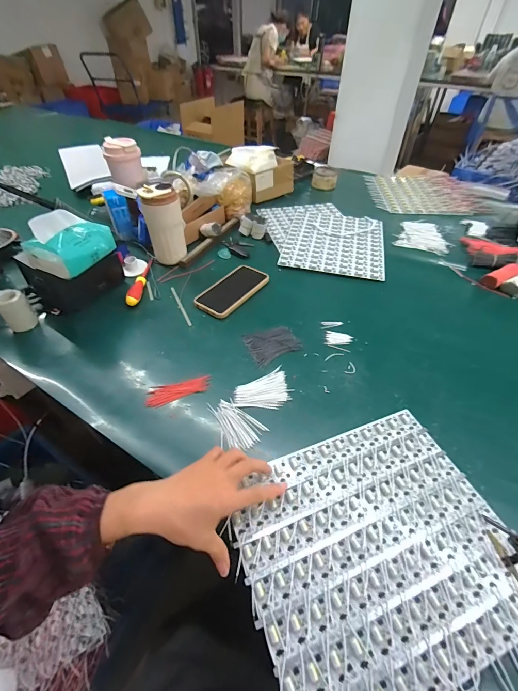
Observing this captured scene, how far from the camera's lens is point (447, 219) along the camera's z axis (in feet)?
2.998

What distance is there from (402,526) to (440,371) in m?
0.269

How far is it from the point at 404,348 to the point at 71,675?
73.8 cm

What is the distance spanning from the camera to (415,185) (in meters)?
1.068

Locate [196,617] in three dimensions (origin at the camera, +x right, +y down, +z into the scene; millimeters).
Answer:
(-80, 345, 396)

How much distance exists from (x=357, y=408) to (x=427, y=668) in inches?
10.68

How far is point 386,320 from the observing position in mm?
608

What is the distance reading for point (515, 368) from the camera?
53.8 centimetres

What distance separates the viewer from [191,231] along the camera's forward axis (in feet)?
2.652

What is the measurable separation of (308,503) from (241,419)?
143 millimetres

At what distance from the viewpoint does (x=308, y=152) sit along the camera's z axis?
86.76 inches

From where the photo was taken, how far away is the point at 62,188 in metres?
1.115

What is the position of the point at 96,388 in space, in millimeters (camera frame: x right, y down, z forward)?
(-253, 67, 486)

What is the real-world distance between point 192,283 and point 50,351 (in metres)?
0.299

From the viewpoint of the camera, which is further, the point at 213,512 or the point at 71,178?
the point at 71,178

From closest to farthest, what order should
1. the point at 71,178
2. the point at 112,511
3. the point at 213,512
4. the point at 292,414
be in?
the point at 112,511 → the point at 213,512 → the point at 292,414 → the point at 71,178

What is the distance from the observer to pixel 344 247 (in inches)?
30.82

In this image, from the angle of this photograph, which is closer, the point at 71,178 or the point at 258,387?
the point at 258,387

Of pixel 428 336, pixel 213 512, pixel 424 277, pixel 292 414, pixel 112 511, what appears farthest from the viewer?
pixel 424 277

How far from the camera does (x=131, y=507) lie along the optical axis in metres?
0.304

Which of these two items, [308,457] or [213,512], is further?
[308,457]

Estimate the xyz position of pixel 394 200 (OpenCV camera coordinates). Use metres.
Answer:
(0.428, -0.457, 0.986)

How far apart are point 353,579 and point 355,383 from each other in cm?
26.2
